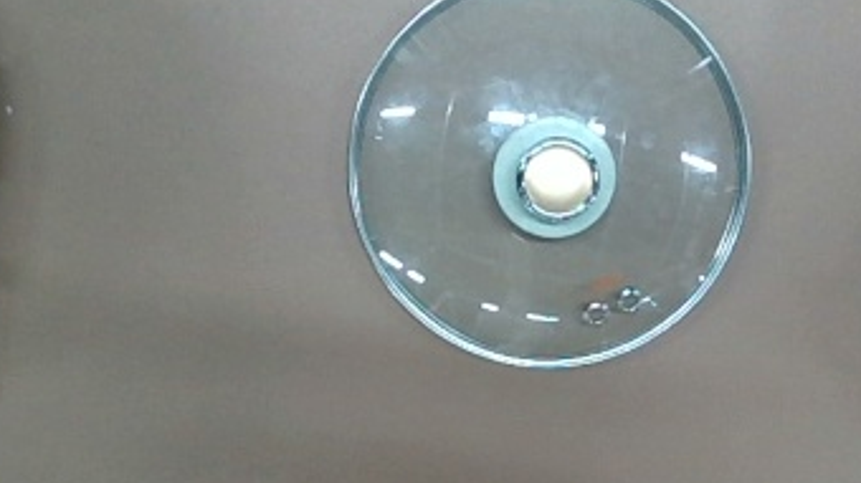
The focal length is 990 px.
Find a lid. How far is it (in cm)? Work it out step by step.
Pixel: (548, 152)
Opposite edges: (350, 166), (748, 166)
Apparent span = 748 - 350 = 398 px
True span ≈ 23.9 cm
Distance from the camera = focal length * true span / apparent span = 990 * 23.9 / 398 = 59.4 cm
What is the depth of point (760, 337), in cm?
60.9
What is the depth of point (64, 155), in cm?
58.3
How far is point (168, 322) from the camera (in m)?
0.600
